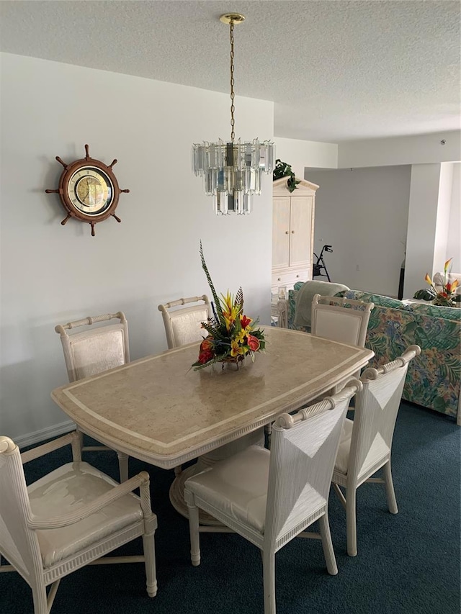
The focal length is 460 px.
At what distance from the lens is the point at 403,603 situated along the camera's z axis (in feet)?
6.44

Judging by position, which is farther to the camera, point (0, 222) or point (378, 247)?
point (378, 247)

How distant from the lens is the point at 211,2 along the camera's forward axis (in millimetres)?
2092

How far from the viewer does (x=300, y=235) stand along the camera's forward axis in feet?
20.7

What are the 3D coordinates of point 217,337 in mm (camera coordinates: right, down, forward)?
(-70, 163, 2438)

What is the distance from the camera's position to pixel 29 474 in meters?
2.86

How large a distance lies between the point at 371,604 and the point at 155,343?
245 centimetres

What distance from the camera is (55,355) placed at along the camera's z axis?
3.28 meters

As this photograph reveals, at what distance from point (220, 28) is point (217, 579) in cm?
270

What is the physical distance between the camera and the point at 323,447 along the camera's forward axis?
6.06 ft

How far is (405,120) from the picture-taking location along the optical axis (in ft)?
17.3

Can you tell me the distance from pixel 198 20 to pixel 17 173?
4.80ft

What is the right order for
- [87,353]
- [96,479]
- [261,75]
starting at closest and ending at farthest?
[96,479]
[87,353]
[261,75]

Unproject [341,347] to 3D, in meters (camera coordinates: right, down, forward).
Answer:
(0.70, 0.25, 2.90)

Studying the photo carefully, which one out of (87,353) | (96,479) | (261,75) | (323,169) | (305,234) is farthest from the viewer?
(323,169)

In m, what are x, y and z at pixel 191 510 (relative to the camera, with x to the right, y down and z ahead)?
(-0.18, 0.94, 2.12)

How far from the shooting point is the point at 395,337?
3.79 meters

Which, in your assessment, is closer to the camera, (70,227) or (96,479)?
(96,479)

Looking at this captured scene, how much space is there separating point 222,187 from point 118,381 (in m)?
1.17

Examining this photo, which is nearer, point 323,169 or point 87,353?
point 87,353

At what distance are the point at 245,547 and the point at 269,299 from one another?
110 inches

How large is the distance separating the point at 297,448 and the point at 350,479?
636 millimetres

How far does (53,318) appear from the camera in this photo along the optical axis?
322cm
